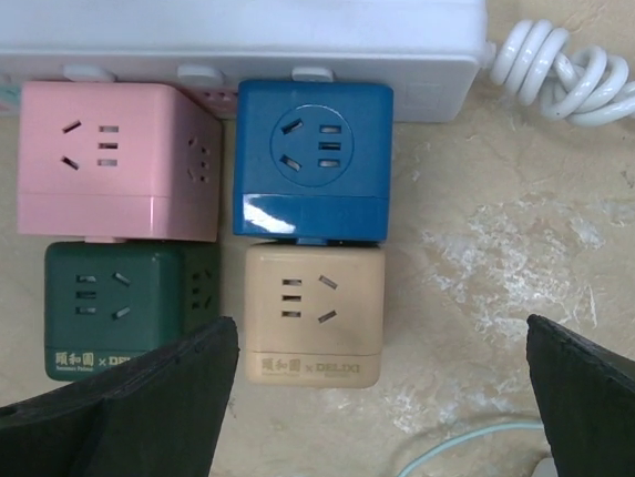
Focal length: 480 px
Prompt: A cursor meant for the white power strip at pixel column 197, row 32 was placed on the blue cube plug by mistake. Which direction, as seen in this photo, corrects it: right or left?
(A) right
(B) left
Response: B

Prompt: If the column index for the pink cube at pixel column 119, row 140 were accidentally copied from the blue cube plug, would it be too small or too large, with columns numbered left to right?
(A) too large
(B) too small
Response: A

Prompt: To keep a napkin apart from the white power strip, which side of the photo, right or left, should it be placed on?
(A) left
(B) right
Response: B

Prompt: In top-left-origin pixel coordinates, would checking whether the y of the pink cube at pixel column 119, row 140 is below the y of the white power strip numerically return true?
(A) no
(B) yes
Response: A

